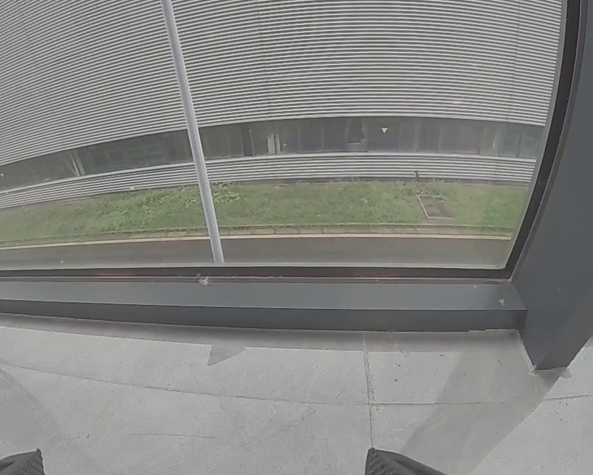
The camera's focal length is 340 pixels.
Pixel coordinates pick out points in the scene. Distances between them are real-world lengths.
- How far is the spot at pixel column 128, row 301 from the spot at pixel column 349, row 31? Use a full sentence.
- From the spot at pixel column 128, row 301 to the spot at pixel column 349, row 31 it is 50.2 cm.
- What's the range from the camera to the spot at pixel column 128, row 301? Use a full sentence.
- The camera sees the spot at pixel column 128, row 301 at a depth of 50.3 cm.
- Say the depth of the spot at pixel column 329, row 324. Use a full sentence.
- The spot at pixel column 329, row 324 has a depth from the camera of 50.6 cm.
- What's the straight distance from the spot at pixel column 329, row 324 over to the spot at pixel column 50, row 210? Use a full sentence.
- The Euclidean distance from the spot at pixel column 329, row 324 to the spot at pixel column 50, row 210 measures 51.2 cm.
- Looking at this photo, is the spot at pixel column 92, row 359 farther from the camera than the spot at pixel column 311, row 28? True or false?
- True.
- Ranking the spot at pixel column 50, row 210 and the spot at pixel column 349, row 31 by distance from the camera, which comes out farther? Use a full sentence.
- Between the spot at pixel column 50, row 210 and the spot at pixel column 349, row 31, the object deeper in the scene is the spot at pixel column 50, row 210.
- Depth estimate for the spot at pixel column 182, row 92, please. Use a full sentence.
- The spot at pixel column 182, row 92 is at a depth of 41.5 cm.
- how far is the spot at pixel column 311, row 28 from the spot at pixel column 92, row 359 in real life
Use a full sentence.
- The estimated distance from the spot at pixel column 311, row 28 to the spot at pixel column 92, row 359 is 56.0 cm.
